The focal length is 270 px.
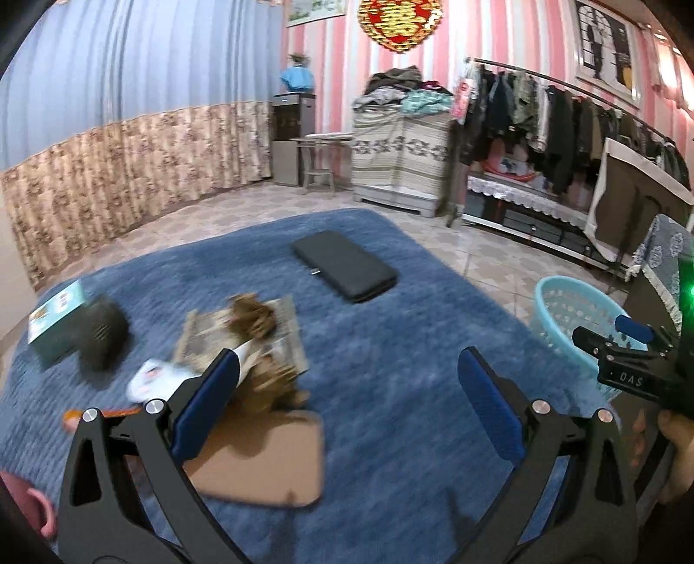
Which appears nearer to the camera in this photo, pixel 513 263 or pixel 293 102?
pixel 513 263

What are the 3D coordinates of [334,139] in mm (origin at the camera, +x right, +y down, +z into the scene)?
(-114, -1248, 2224)

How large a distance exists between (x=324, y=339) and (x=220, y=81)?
2786 millimetres

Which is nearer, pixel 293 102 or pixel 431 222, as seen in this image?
pixel 431 222

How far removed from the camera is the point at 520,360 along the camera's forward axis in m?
0.229

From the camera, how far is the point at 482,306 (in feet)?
1.008

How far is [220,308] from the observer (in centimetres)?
28.7

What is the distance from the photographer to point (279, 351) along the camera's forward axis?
0.237 m

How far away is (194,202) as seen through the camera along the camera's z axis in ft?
7.459

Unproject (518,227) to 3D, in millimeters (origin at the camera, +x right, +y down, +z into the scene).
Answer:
(1315, -368, 1737)

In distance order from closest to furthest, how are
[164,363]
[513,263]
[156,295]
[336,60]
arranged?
[164,363] → [156,295] → [513,263] → [336,60]

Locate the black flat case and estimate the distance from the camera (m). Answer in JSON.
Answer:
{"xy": [344, 270], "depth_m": 0.339}

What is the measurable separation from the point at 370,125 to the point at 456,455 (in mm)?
2172

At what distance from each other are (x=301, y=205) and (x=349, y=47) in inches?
69.50

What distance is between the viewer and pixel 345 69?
212.0cm

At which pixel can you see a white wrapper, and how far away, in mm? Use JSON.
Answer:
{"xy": [149, 377], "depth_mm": 185}

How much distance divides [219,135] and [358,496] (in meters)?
2.857

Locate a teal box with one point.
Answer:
(57, 321)

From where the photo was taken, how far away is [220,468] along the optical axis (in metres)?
0.139

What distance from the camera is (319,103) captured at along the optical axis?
2.450 meters
